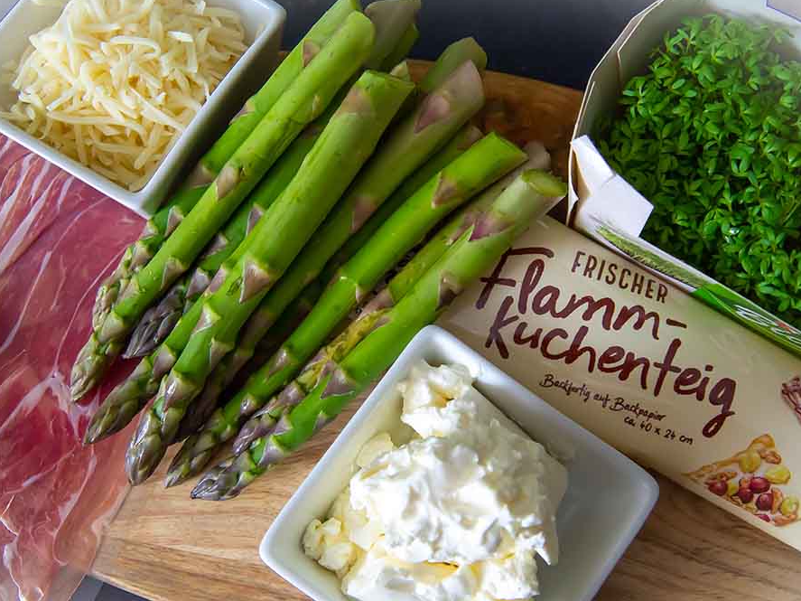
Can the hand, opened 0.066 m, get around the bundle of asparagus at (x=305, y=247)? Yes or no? No
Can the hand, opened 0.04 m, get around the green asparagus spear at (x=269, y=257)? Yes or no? Yes
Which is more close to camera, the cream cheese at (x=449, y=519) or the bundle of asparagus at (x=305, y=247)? The cream cheese
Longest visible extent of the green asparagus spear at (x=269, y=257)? About 17 cm
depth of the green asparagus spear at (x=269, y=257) About 42 cm
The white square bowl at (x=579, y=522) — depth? About 42 cm
